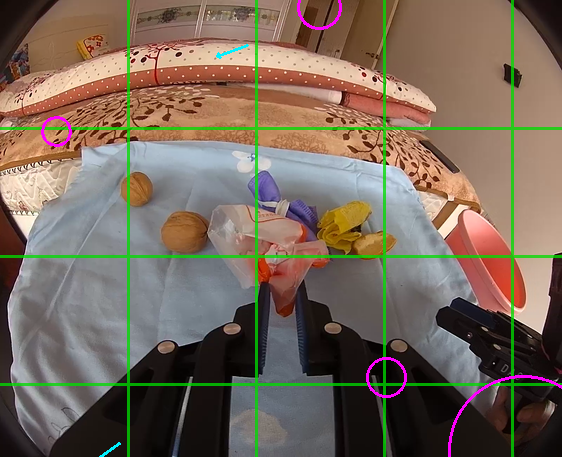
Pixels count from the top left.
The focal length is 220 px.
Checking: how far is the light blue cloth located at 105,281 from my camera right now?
around 13 centimeters
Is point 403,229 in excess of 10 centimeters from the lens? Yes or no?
yes
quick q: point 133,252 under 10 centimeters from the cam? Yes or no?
no
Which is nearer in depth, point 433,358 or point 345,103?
point 433,358
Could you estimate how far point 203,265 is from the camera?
around 16 centimeters
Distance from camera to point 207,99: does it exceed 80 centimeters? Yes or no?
no
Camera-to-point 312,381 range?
around 12 centimeters
